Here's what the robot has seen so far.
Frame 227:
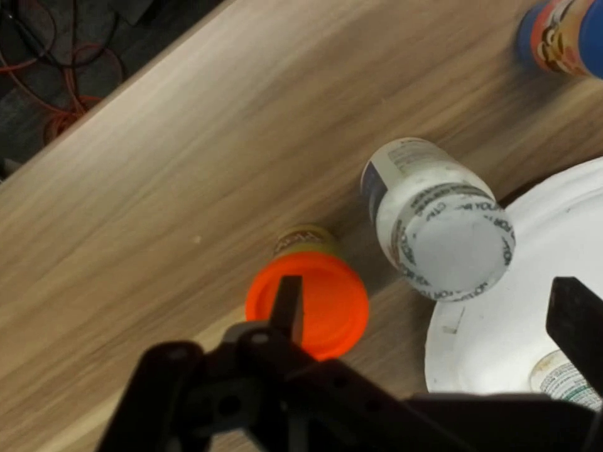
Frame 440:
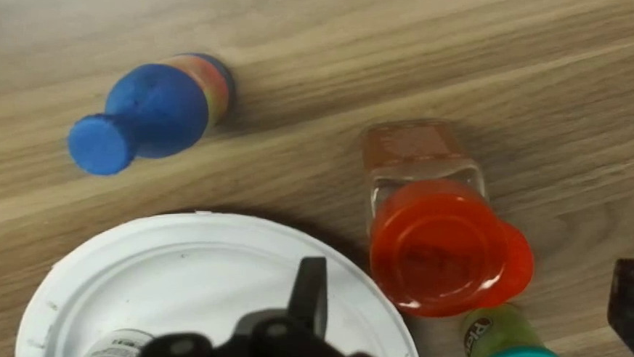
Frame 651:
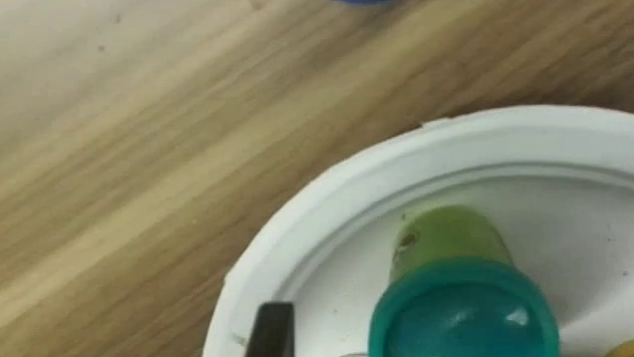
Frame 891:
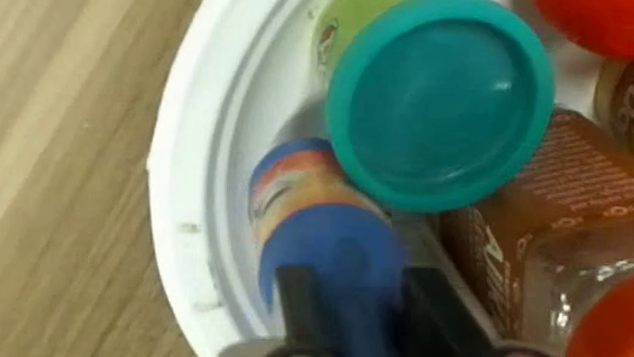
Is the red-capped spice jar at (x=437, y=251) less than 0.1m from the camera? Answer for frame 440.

nope

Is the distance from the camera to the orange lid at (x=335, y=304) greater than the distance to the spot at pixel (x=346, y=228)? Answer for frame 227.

nope

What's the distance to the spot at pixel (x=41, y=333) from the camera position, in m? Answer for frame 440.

Roughly 0.29m.

